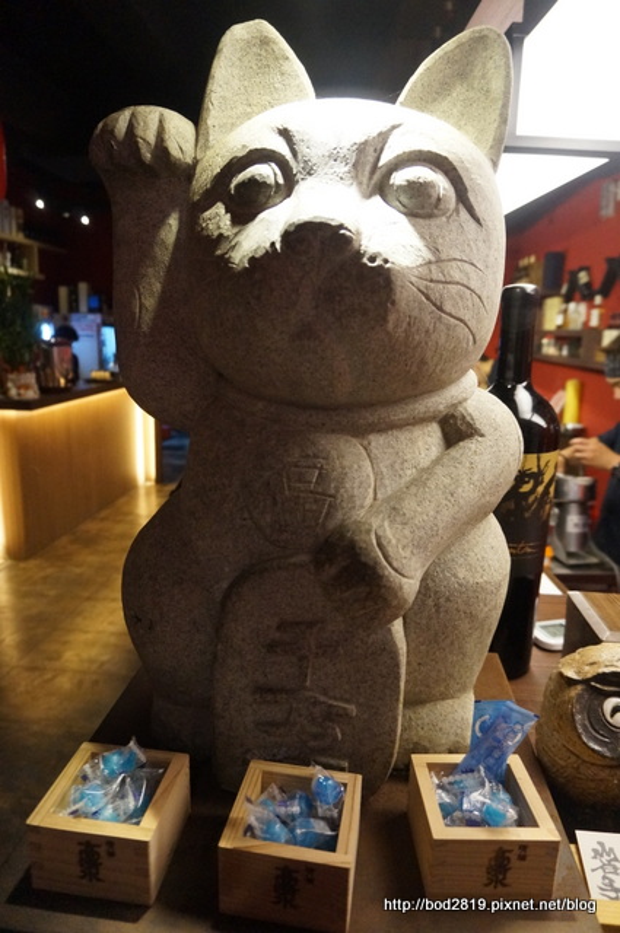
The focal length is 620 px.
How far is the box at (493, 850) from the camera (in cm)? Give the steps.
Edges: (410, 828), (557, 828)
True span ≈ 10.9 cm
Span in pixels = 557 − 410 = 147 px
Depth = focal length × true span / span in pixels = 620 × 10.9 / 147 = 46.0 cm
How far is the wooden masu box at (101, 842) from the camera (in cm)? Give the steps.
Edges: (106, 744), (106, 901)
True span ≈ 11.4 cm
Span in pixels = 901 − 744 = 157 px
Depth = focal length × true span / span in pixels = 620 × 11.4 / 157 = 45.0 cm
